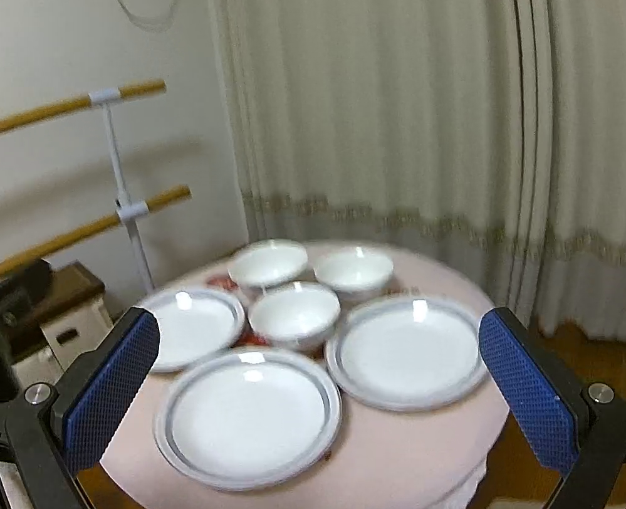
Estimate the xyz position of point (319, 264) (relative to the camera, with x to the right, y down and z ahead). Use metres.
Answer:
(0.010, 0.015, 0.553)

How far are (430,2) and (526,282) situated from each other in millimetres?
952

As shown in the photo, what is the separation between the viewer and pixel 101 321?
1270mm

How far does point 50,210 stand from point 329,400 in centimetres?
137.9

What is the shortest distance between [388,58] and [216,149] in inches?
40.11

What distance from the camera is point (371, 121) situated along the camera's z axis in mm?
1300

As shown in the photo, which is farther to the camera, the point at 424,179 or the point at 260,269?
the point at 424,179

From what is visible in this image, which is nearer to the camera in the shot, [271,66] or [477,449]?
[477,449]

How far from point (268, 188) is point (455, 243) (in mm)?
883

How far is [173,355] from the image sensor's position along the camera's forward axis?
0.462 meters

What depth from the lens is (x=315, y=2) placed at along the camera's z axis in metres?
1.198

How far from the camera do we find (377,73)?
119.4 cm

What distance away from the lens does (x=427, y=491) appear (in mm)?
276

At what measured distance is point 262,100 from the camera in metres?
1.566

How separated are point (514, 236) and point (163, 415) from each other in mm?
1123

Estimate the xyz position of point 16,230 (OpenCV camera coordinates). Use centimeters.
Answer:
(-111.8, -4.6, 114.4)

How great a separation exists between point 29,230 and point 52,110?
495 mm

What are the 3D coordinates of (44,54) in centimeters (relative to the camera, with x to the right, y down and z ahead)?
(-109.3, -75.3, 111.7)

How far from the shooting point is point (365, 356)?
442 millimetres

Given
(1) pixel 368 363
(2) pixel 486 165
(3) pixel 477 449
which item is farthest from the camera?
(2) pixel 486 165

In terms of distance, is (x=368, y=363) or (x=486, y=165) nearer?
(x=368, y=363)

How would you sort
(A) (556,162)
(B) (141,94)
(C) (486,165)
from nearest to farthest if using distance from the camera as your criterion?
(A) (556,162), (C) (486,165), (B) (141,94)

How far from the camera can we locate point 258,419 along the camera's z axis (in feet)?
1.227
